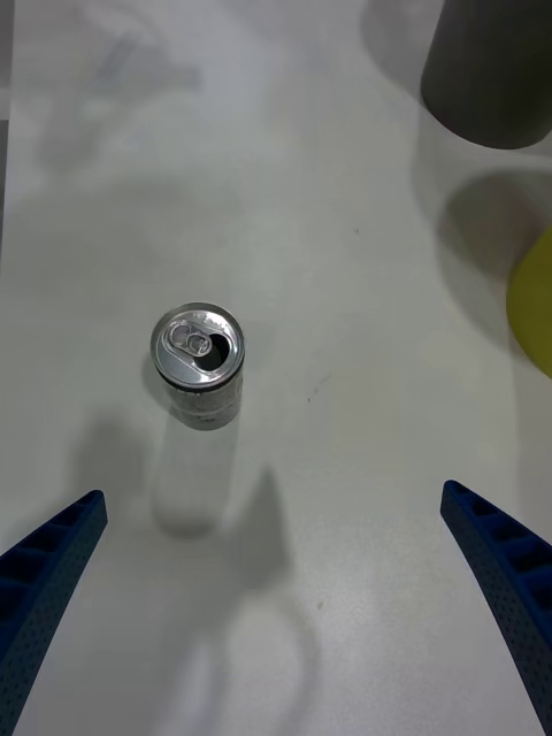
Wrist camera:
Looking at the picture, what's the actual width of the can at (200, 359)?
About 1.8 in, judging by the image.
